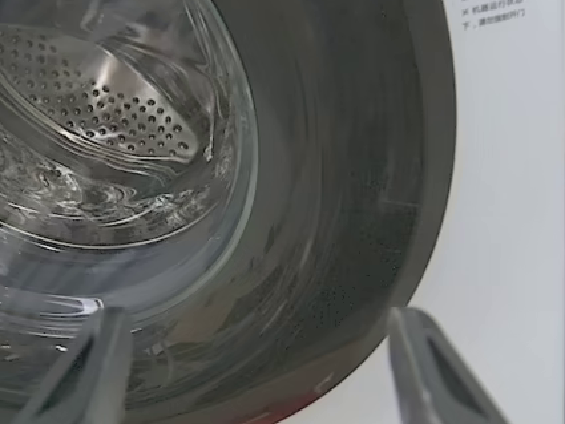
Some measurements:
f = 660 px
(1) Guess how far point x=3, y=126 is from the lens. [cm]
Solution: 43.7 cm.
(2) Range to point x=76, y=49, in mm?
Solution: 410 mm.
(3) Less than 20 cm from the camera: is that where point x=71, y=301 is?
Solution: Nope.
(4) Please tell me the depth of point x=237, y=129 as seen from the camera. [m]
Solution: 0.382 m.
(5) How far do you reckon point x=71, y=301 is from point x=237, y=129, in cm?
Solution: 18.5 cm.
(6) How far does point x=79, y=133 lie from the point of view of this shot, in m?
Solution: 0.441 m.
